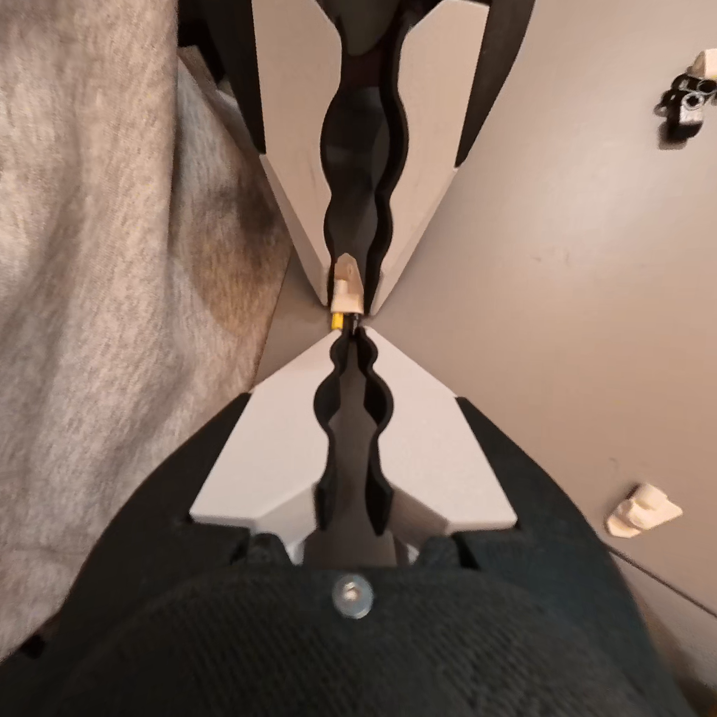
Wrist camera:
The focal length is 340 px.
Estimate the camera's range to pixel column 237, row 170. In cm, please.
17.5 cm
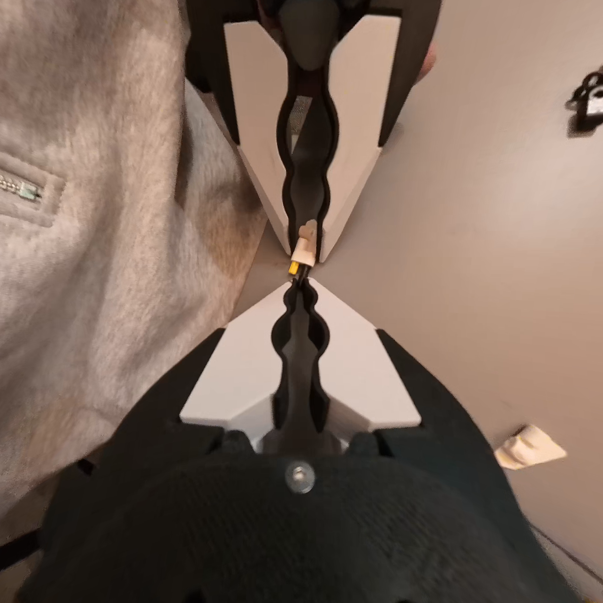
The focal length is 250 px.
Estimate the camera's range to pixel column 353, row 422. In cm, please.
6.6 cm
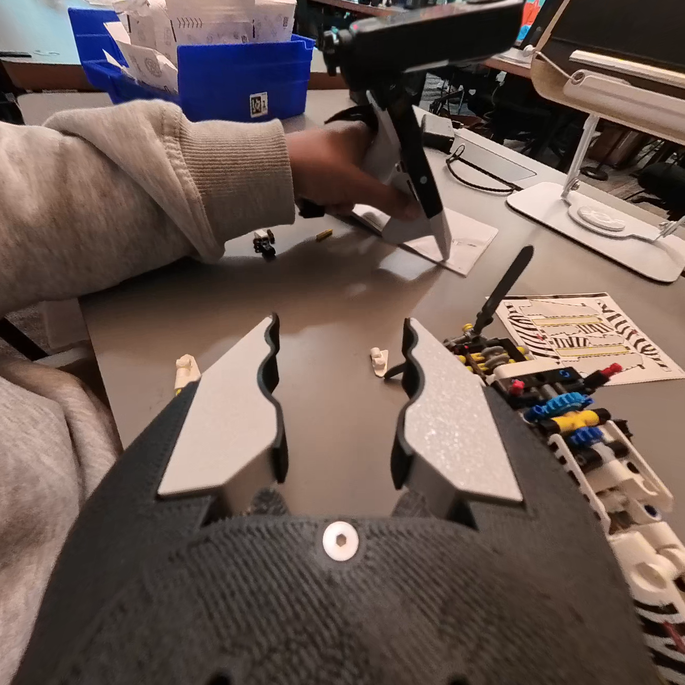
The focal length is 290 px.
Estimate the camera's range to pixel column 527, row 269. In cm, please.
32.2 cm
